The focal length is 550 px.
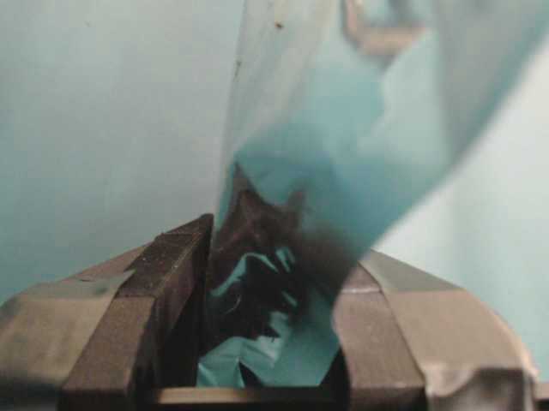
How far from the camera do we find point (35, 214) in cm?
15.2

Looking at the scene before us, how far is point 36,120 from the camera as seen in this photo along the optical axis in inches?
6.67

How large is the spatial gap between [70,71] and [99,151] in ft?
0.115

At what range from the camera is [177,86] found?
0.614 feet

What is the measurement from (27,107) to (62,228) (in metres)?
0.046

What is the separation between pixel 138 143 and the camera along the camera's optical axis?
0.563 feet

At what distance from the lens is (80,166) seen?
163 mm

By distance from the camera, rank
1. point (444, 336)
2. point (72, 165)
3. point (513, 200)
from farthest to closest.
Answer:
point (513, 200)
point (72, 165)
point (444, 336)

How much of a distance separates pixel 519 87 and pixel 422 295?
0.168 m

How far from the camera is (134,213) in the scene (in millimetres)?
158

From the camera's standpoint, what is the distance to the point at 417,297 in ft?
0.276

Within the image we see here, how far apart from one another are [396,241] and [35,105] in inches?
4.85

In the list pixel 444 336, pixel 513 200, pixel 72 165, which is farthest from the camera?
pixel 513 200

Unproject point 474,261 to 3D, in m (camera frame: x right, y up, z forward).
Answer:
(0.066, -0.019, 0.171)

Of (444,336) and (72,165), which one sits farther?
(72,165)

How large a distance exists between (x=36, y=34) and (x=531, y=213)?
0.181 m

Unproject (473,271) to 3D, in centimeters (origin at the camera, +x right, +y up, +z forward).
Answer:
(6.5, -2.2, 16.9)

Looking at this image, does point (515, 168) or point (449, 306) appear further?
point (515, 168)

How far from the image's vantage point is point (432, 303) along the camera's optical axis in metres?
0.083

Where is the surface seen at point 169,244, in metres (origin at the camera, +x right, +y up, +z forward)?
(-0.020, -0.009, 0.114)

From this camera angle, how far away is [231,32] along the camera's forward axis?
0.206 m

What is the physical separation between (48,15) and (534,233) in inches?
7.26

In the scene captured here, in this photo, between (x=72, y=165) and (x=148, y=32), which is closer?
(x=72, y=165)
